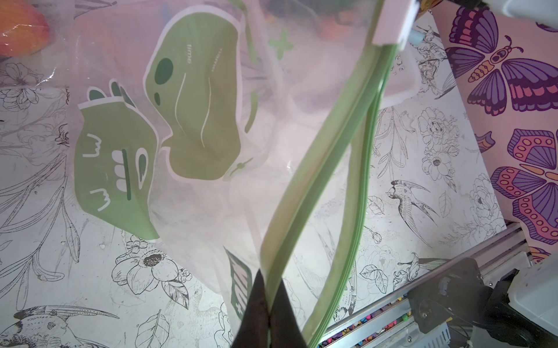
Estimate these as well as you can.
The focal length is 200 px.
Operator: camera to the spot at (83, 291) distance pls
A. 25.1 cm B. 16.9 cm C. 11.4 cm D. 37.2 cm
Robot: A. 25.1 cm
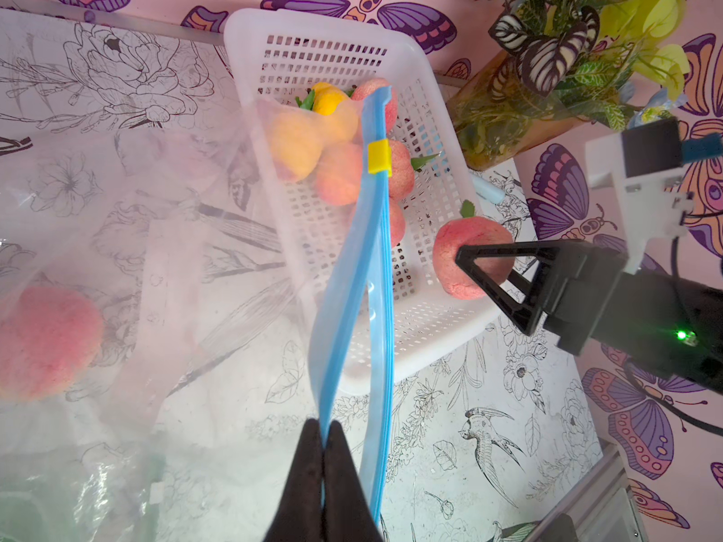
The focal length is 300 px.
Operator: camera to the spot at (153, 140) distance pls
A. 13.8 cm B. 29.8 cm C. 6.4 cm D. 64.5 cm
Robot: B. 29.8 cm
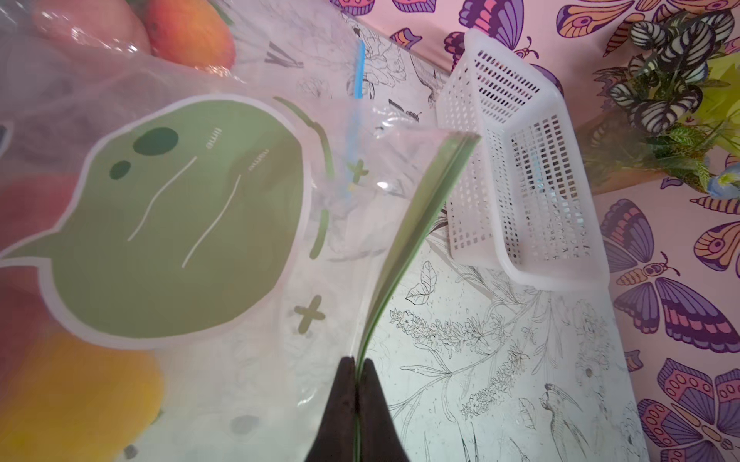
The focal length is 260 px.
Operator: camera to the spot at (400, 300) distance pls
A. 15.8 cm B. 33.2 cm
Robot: B. 33.2 cm
